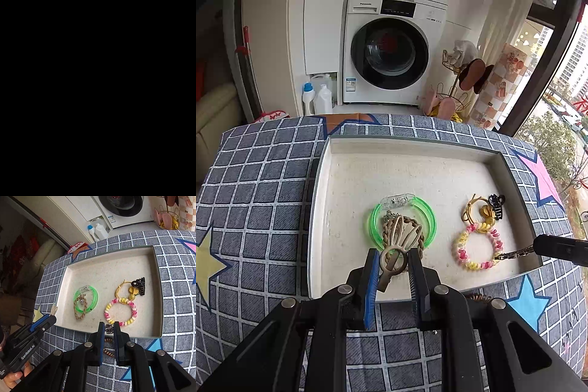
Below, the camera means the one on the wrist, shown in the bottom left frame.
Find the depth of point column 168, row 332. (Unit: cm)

approximately 15.4 cm

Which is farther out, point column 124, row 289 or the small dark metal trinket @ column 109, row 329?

point column 124, row 289

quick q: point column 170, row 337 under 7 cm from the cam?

no

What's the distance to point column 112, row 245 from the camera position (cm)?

approximately 30.9 cm

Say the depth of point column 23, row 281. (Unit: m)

approximately 1.366 m

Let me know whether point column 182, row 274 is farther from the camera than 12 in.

no

